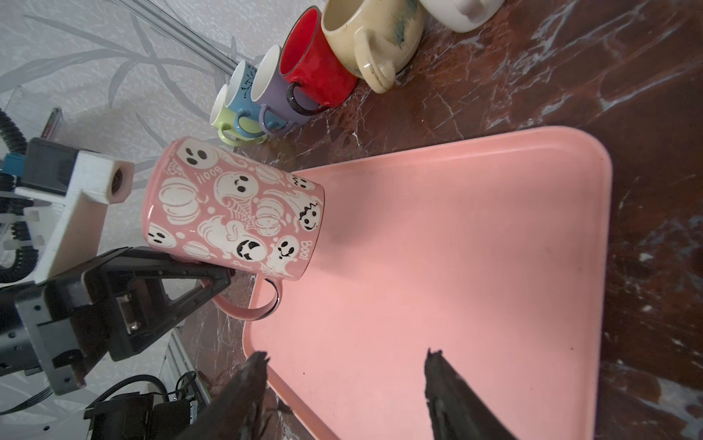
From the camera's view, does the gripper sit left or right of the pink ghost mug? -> right
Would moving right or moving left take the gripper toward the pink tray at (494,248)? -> right
